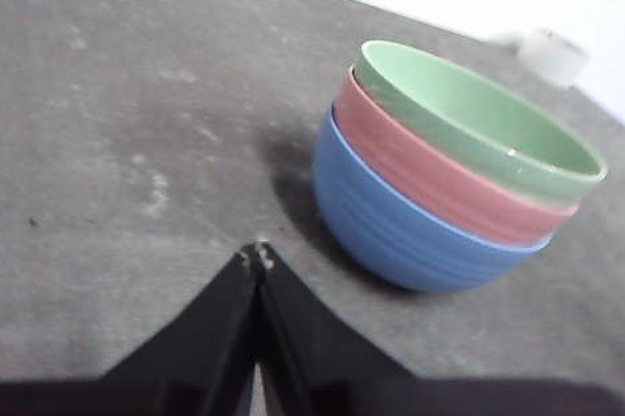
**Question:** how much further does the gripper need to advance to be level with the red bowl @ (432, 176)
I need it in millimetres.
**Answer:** About 153 mm

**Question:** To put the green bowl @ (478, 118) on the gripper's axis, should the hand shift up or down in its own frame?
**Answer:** Down

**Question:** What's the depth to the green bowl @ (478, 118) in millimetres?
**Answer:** About 418 mm

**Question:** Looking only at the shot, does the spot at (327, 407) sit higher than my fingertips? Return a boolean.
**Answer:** False

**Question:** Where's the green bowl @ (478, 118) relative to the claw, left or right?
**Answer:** Right

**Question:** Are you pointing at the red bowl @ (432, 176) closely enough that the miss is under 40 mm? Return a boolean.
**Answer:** False

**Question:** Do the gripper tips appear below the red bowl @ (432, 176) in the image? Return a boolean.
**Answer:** True

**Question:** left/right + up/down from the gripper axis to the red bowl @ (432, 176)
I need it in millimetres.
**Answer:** Right: 85 mm, down: 46 mm

